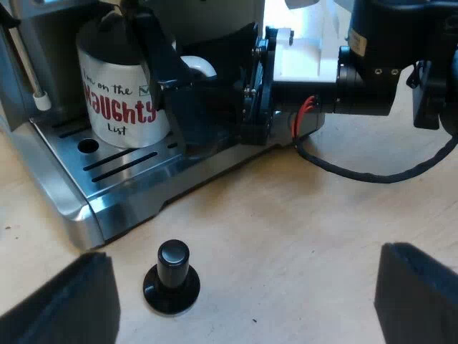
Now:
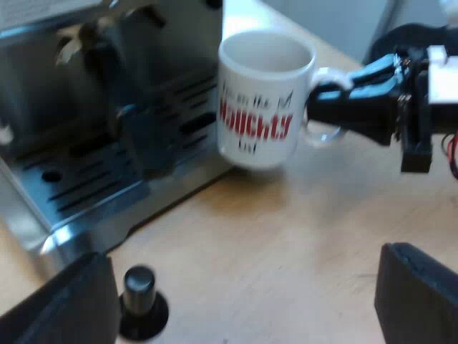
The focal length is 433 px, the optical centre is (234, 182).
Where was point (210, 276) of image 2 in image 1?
[241, 256]
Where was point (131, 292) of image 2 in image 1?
[164, 265]
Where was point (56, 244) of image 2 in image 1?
[92, 213]
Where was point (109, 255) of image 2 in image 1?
[142, 227]
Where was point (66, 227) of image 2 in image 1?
[101, 197]
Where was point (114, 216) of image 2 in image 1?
[149, 189]
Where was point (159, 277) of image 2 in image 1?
[193, 253]
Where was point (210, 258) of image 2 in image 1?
[241, 237]
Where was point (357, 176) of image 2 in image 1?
[398, 162]
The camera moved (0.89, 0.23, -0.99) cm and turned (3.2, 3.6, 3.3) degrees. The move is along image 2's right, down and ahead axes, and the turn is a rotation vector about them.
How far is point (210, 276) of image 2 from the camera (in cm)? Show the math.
Match in image 1: (241, 256)
Lens distortion: small
With the camera's turn undone = (241, 256) rotated by (-3.2, -3.6, -3.3) degrees = (219, 281)
Parallax in x = 219 - 210 = 9 px, too small to triangulate
Depth by eye: about 42.7 cm
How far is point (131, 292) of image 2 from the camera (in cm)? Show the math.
Match in image 1: (164, 265)
Lens distortion: small
With the camera's turn undone = (164, 265) rotated by (-3.2, -3.6, -3.3) degrees = (140, 296)
Parallax in x = 140 - 131 = 9 px, too small to triangulate
Depth by eye: about 33.9 cm
